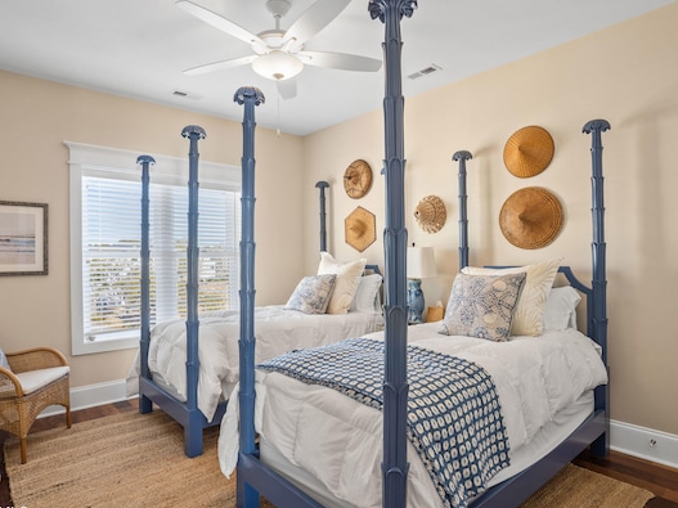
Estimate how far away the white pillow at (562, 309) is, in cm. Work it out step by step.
Opposite edges: (562, 286), (562, 330)
Real size ≈ 28.8 cm
Size in pixels = 330 − 286 = 44 px
Focal length ≈ 420 px
Distance = focal length × real size / size in pixels = 420 × 28.8 / 44 = 274.9 cm
